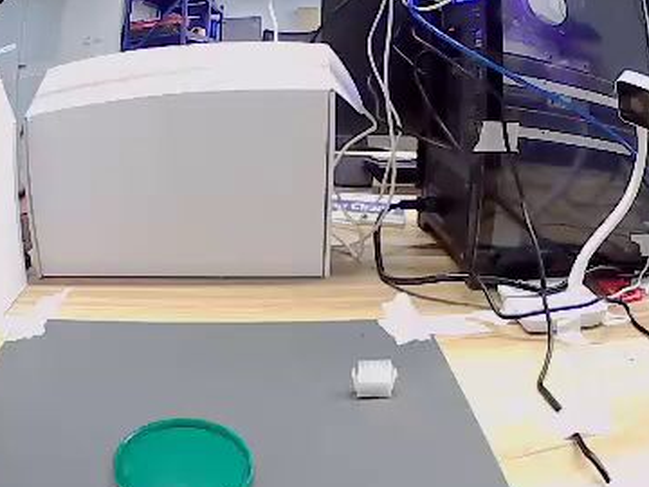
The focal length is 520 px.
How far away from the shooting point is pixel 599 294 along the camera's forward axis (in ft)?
1.587

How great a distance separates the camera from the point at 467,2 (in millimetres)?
442

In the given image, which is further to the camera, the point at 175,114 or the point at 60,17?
the point at 60,17

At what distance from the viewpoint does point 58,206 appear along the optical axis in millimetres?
475

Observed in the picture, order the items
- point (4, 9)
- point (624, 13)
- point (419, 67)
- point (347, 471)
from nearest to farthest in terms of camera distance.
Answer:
point (347, 471)
point (624, 13)
point (419, 67)
point (4, 9)

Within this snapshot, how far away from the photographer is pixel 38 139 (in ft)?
1.445

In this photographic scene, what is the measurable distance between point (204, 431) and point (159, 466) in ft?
0.140

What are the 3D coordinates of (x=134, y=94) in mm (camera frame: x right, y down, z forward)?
(-184, -147, 443)

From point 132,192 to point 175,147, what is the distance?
0.215ft

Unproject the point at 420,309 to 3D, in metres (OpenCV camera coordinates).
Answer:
(0.089, 0.060, 0.469)

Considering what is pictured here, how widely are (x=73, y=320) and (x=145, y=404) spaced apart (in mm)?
161

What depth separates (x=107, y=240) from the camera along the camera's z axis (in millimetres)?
497

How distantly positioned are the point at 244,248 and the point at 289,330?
0.124m

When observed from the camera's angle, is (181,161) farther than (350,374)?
Yes

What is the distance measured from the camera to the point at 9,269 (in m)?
0.440

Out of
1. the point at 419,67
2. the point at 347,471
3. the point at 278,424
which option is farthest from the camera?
the point at 419,67

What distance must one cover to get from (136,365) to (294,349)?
0.423ft

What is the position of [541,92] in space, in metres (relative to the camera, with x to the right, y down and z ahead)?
(0.217, -0.155, 0.445)

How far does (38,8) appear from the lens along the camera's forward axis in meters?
3.295

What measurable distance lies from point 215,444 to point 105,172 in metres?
0.310

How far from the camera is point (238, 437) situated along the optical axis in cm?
28.5

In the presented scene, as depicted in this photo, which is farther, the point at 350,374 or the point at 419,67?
the point at 419,67

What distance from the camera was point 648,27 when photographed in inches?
16.73
